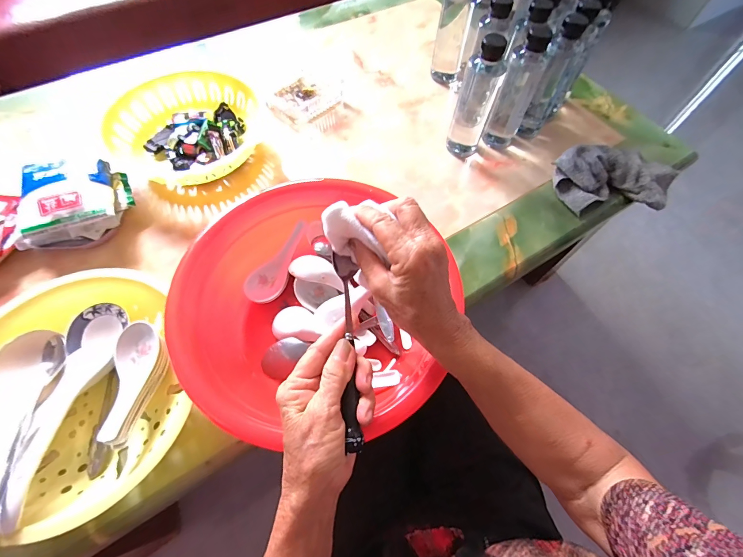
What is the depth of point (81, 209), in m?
0.449
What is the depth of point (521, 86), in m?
0.507
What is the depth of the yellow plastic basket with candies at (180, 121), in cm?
54.8
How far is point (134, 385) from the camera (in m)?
0.342
